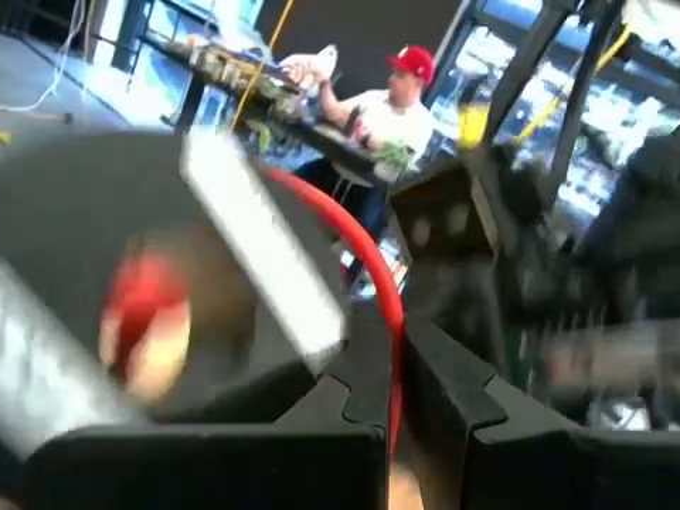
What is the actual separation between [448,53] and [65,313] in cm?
324.4

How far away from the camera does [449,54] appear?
9.650 feet

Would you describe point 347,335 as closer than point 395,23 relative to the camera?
Yes

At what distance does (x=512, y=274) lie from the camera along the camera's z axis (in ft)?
0.50

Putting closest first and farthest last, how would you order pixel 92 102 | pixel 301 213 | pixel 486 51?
pixel 301 213
pixel 486 51
pixel 92 102

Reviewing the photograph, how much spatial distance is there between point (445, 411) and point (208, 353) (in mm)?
38

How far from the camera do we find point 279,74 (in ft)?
6.66

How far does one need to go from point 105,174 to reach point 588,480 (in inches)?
2.72

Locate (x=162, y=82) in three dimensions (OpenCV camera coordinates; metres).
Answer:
(-1.530, -1.482, 3.956)

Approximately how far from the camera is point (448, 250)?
6.78 inches

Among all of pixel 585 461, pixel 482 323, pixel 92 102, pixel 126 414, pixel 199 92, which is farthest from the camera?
pixel 92 102

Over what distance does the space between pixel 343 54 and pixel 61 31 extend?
256.6 cm

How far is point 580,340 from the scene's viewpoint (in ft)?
0.40

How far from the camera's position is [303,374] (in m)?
0.08

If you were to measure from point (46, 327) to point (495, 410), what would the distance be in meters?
0.06

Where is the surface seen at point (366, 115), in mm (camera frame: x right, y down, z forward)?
(115, -607, 2002)

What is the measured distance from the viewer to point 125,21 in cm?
397.5

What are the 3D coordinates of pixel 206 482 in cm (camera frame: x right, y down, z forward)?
(-1.0, 1.8, 3.5)

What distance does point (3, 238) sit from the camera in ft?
0.20

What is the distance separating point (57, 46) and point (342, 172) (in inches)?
138.37

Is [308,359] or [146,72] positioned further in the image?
[146,72]

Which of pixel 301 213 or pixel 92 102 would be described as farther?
pixel 92 102

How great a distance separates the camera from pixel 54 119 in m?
2.97
